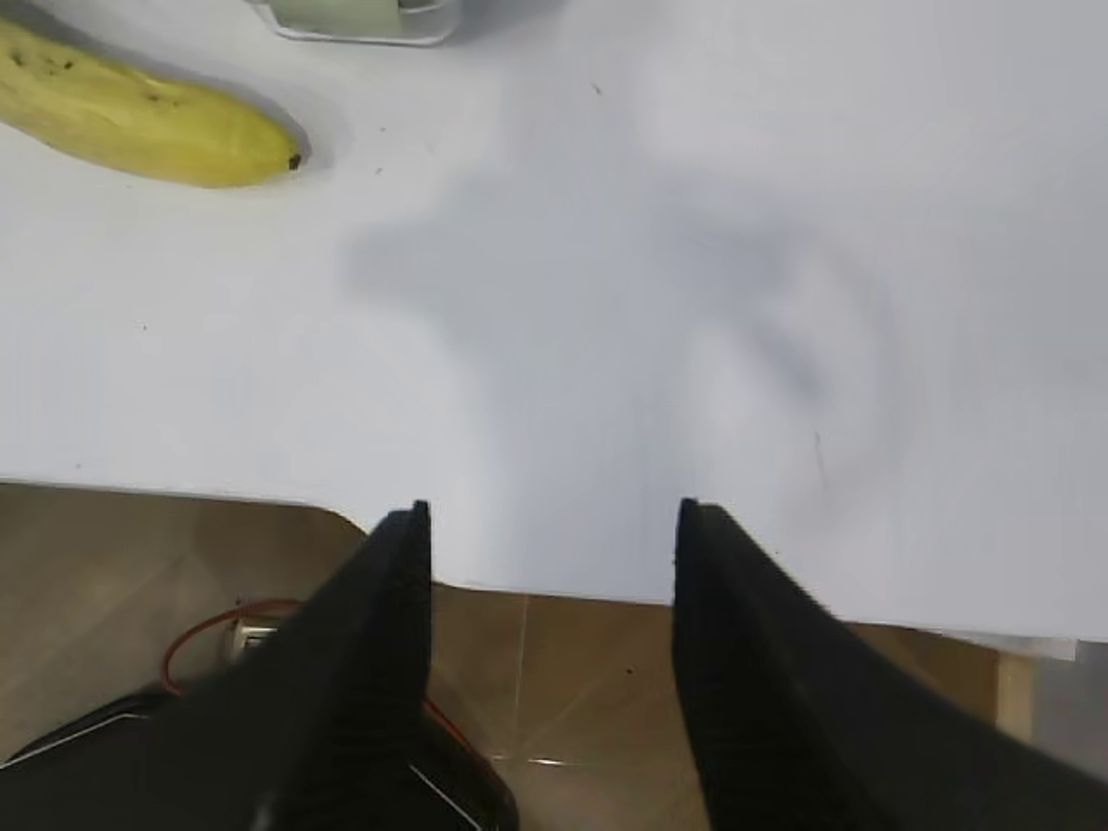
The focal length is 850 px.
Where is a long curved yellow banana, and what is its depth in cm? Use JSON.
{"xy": [94, 108], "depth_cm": 30.1}
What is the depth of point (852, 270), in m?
0.331
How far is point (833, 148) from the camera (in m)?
0.344
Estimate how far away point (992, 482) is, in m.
0.313
